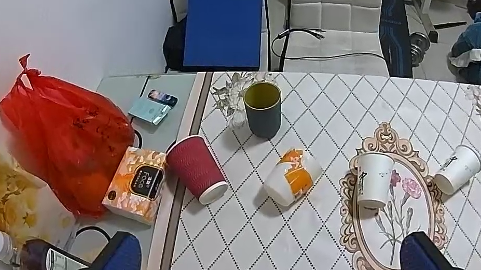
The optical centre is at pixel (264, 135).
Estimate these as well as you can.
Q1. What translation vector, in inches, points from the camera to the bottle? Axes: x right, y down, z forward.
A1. (-14.0, 7.0, 14.3)

